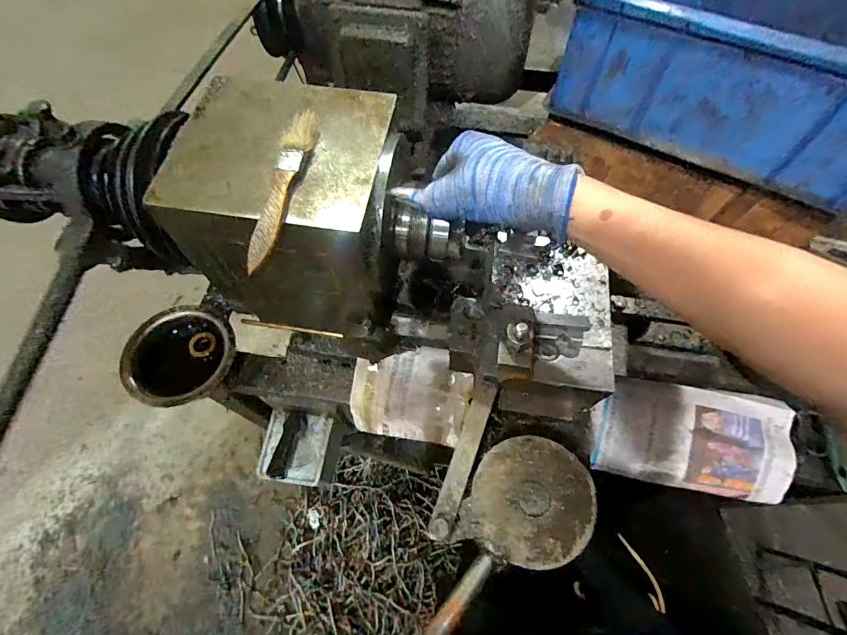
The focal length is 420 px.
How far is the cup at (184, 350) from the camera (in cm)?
52.5
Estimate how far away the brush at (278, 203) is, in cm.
31.4
